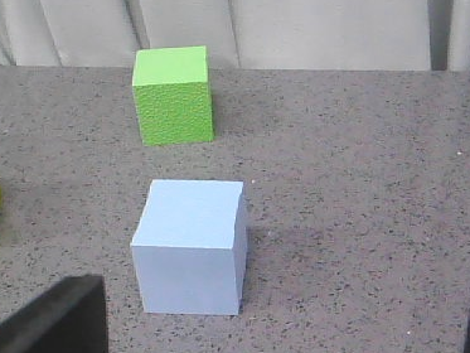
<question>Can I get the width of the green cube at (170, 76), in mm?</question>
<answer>about 61 millimeters</answer>
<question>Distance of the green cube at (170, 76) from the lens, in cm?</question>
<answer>about 50.7 centimeters</answer>
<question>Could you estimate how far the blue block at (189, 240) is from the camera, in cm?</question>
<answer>about 35.6 centimeters</answer>
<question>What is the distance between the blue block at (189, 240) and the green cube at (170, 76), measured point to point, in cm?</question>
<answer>about 19.5 centimeters</answer>
